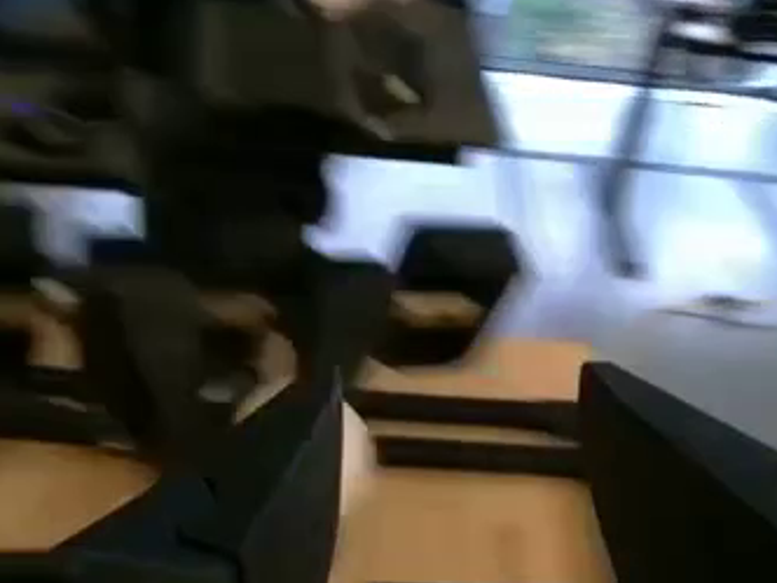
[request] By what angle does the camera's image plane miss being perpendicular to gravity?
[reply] approximately 53°
